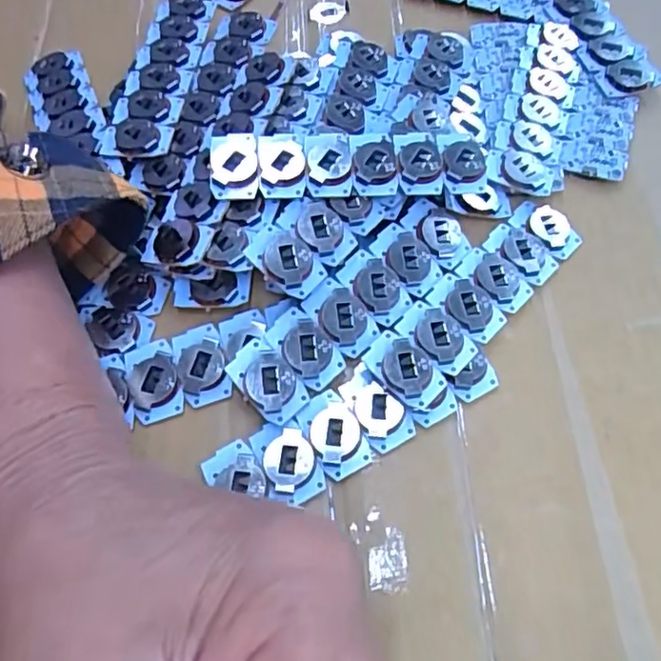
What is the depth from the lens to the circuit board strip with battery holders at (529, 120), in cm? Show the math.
Edge pixels: (528, 26), (546, 196)
Real size parallel to the image plane ≈ 8.0 cm
Size in pixels = √((546 - 528)² + (196 - 26)²) = 171 px
Focal length ≈ 620 px
Depth = focal length · real size / size in pixels = 620 · 8.0 / 171 = 29.0 cm
